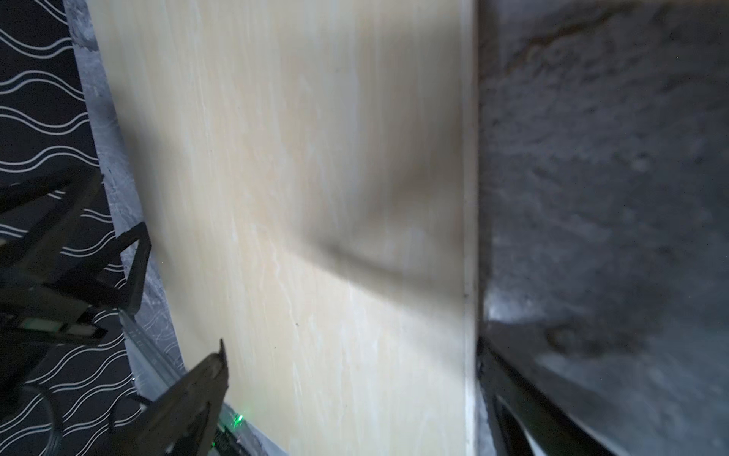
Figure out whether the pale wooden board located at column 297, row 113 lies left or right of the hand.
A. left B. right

A.

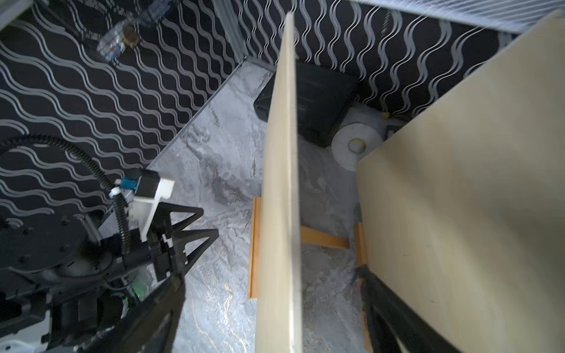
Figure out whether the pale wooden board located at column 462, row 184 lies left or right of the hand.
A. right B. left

A.

